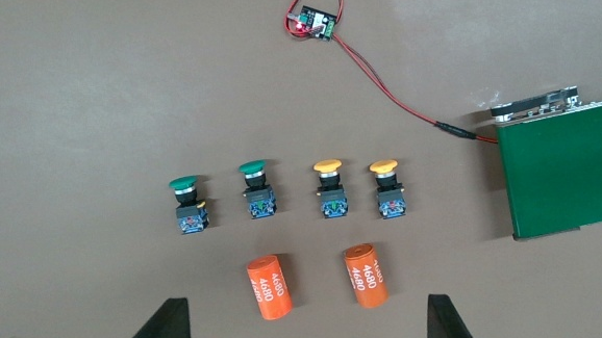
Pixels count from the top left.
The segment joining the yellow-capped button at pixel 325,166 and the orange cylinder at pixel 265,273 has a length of 17 cm.
